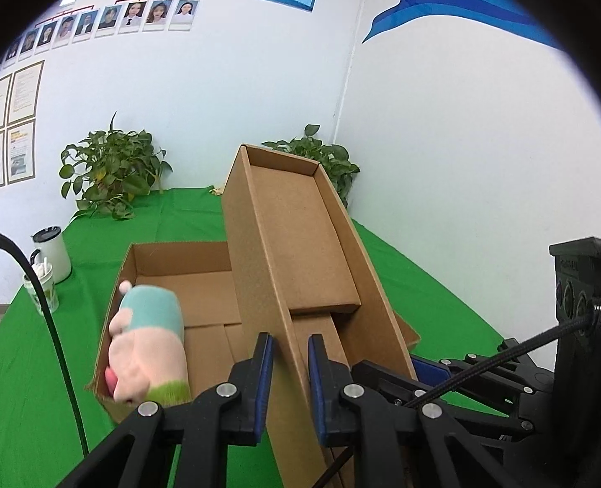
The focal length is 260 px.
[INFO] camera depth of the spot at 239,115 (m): 1.198
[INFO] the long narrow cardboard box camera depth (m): 0.181
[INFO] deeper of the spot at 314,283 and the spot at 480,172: spot at 480,172
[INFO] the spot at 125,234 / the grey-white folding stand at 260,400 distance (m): Not in this picture
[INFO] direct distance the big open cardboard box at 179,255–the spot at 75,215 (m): 0.671
